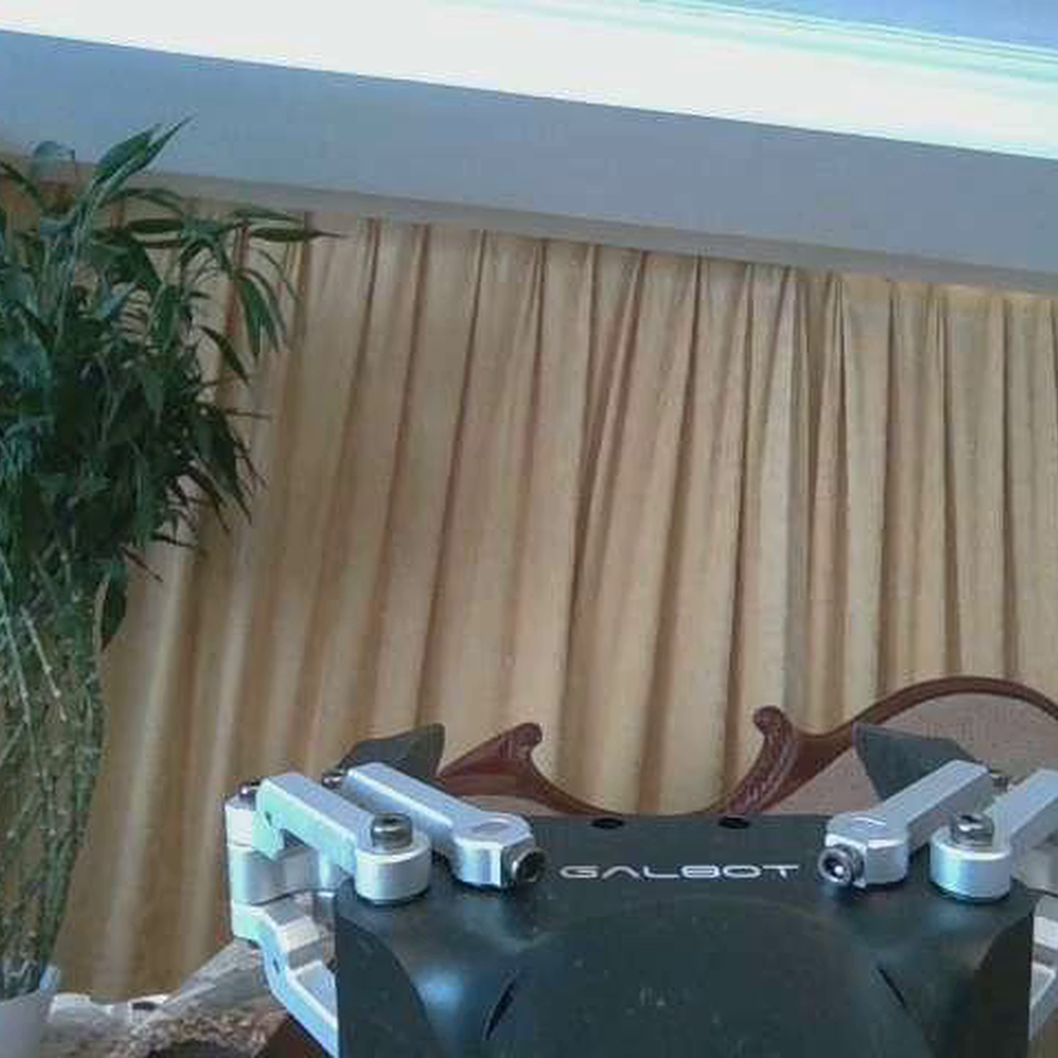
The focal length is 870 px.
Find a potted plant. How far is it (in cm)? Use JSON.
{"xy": [71, 430], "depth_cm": 172.4}
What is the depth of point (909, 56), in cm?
195.2
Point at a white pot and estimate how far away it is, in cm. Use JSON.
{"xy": [3, 1019], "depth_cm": 161.4}
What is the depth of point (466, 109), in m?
1.98
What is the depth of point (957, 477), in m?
2.73
